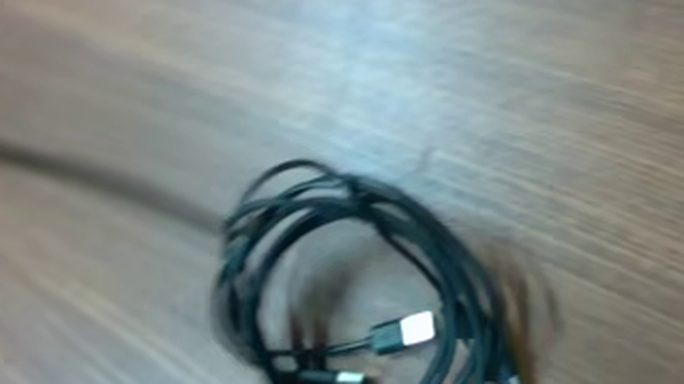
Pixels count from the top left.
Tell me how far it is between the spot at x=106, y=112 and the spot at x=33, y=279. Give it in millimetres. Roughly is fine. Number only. 114
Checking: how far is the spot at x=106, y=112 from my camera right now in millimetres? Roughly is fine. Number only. 438
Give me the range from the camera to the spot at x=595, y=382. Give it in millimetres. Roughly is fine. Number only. 269
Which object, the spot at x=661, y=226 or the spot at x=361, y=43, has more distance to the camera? spot at x=361, y=43
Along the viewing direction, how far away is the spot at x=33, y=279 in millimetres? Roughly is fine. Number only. 448
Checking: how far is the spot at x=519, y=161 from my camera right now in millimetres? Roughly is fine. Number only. 301
